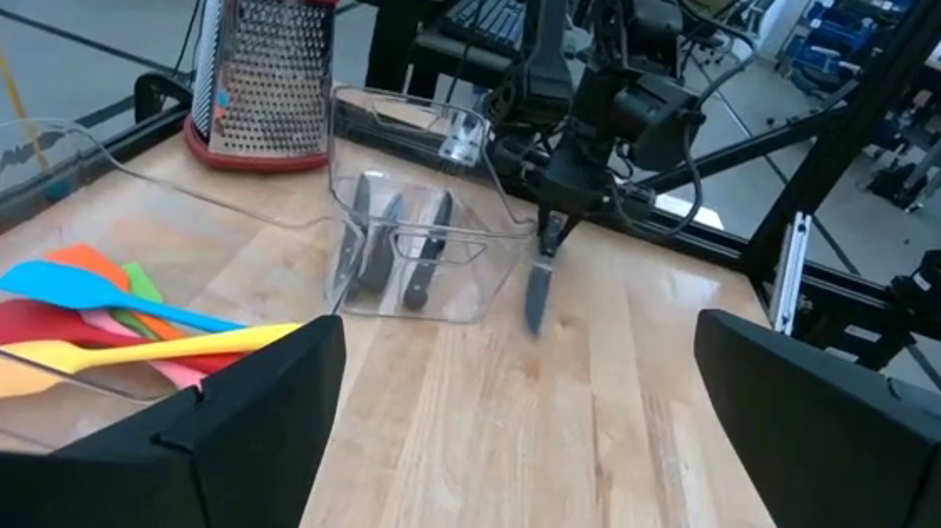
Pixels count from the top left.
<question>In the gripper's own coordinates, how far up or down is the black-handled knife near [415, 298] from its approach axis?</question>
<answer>Move the gripper 14.6 cm down.</answer>
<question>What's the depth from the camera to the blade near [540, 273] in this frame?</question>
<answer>54.7 cm from the camera.</answer>
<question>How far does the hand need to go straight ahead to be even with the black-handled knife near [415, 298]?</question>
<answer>About 30.8 cm along the axis.</answer>
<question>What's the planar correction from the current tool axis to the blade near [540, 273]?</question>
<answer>It's 6.4 cm right and 16.6 cm down.</answer>
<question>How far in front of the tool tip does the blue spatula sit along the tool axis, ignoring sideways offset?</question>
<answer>Still 22.9 cm.</answer>
